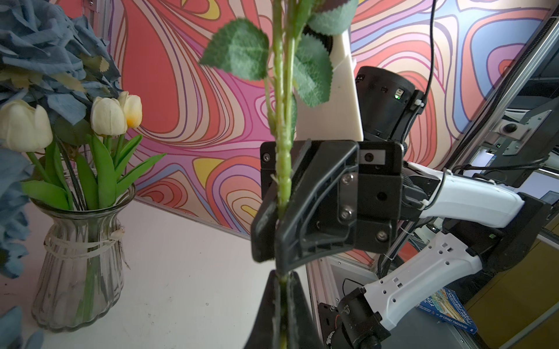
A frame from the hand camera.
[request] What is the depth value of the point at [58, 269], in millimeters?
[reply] 255
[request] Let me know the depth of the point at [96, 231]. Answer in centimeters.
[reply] 25.7
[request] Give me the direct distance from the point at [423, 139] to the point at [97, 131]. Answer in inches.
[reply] 28.8
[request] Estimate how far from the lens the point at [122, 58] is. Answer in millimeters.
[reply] 518
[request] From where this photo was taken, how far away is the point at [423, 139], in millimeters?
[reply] 578
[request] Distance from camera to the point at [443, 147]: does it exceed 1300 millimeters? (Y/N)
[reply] N
